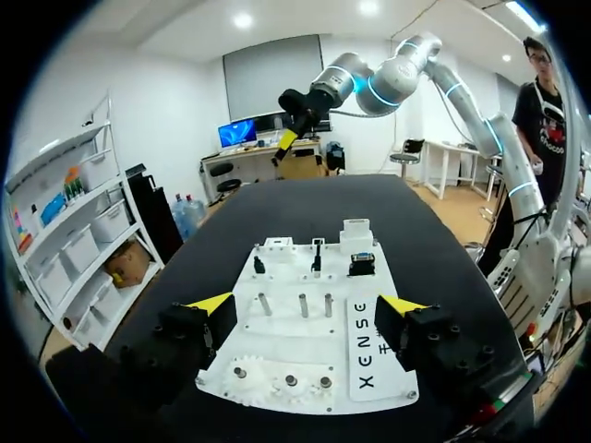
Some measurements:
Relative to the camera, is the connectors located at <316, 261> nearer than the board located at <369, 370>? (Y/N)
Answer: N.
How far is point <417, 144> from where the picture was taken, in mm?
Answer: Approximately 1788 mm.
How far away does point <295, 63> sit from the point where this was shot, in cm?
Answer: Approximately 239.0 cm.
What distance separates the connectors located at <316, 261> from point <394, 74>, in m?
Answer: Approximately 0.408 m.
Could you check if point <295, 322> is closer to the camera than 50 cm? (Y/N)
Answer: Y.
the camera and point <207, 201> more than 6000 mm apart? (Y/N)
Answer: N.
